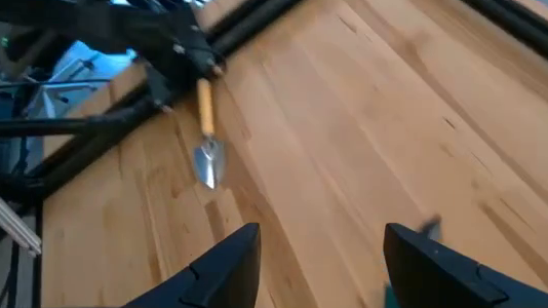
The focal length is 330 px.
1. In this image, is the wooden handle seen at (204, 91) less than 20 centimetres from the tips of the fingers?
no
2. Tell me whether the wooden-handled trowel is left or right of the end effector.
left
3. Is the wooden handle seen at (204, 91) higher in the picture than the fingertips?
yes
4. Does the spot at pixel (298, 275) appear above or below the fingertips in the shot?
below
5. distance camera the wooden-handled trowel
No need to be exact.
46 centimetres
